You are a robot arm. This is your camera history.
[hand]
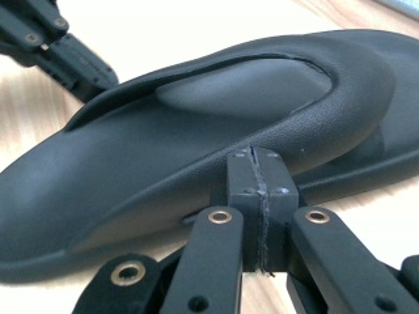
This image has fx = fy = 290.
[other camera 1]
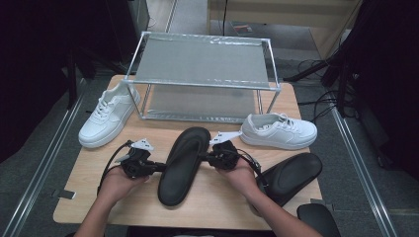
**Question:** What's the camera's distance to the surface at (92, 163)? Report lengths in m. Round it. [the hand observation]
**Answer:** 0.17 m

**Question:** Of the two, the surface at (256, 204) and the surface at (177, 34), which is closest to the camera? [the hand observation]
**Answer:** The surface at (256, 204)

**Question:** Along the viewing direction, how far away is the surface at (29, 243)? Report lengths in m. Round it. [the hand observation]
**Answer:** 0.15 m

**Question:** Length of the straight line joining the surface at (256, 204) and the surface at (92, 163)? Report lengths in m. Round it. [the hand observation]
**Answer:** 0.12 m

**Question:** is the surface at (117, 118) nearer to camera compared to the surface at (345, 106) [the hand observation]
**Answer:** No

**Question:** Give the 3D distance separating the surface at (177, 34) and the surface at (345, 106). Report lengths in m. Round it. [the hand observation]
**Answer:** 0.19 m

